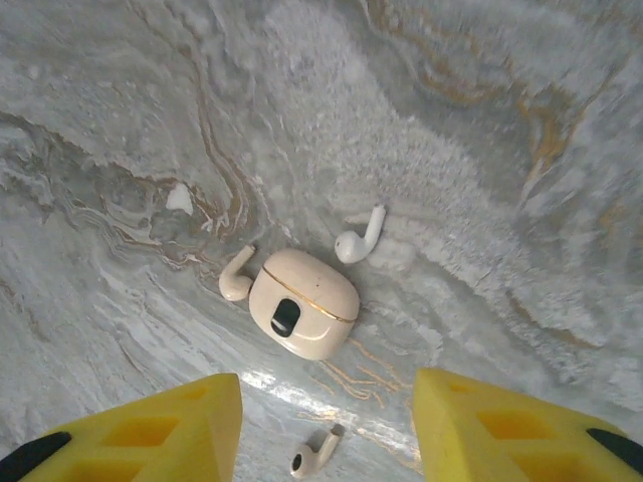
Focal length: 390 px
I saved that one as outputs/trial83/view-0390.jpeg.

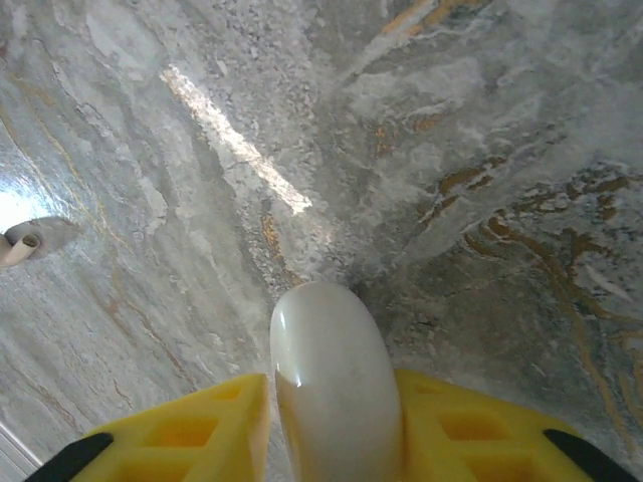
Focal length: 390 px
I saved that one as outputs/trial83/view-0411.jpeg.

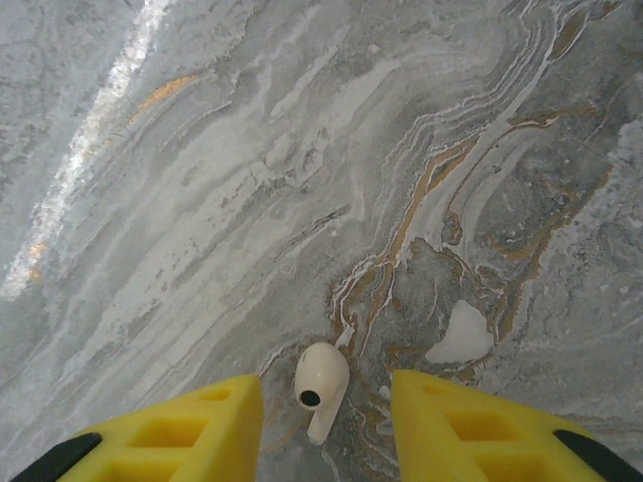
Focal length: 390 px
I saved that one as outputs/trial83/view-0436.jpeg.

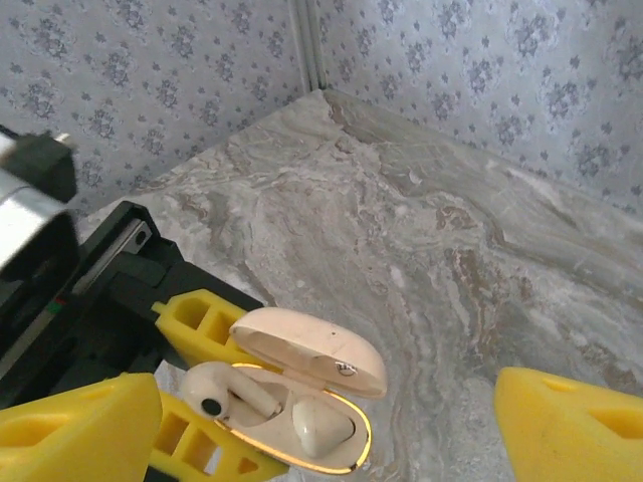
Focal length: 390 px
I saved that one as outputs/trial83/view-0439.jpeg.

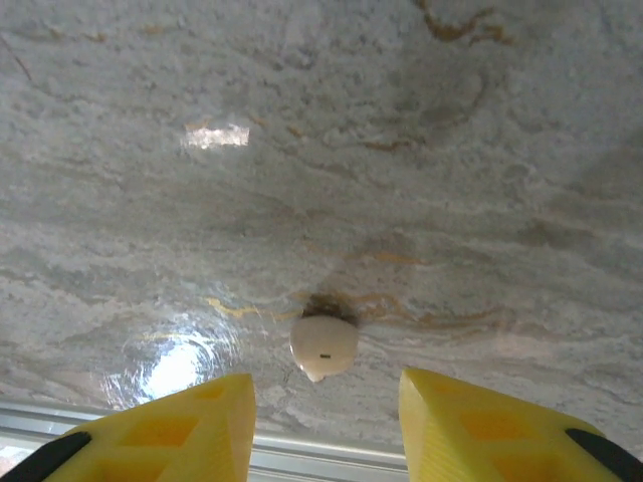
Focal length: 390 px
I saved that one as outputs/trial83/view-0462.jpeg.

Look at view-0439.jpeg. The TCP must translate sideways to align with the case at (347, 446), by 0.6 centimetres right.
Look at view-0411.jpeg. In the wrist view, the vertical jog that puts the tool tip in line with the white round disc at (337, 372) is 2.2 centimetres up.
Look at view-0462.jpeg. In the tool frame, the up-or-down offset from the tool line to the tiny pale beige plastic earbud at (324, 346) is 0.5 centimetres up.
